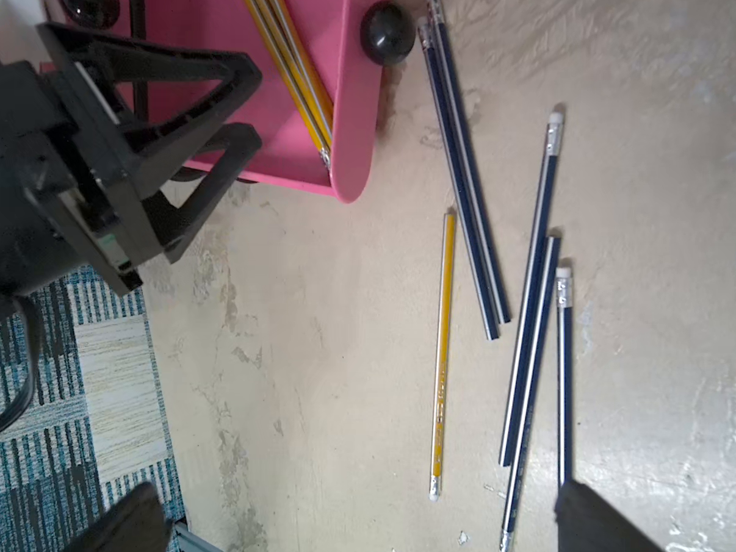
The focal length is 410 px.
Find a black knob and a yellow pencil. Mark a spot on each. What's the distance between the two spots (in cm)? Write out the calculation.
Black knob: pixel (388, 27), depth ≈ 22.1 cm
Yellow pencil: pixel (449, 217), depth ≈ 26.2 cm
Gap across the image ≈ 9.9 cm
Depth gap = 26.2 − 22.1 = 4.1 cm
Total distance = √(gap across the image² + depth gap²) = √(9.9² + 4.1²) = 10.7 cm
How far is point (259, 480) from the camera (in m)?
0.499
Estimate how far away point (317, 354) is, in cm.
38.5
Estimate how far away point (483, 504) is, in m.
0.274
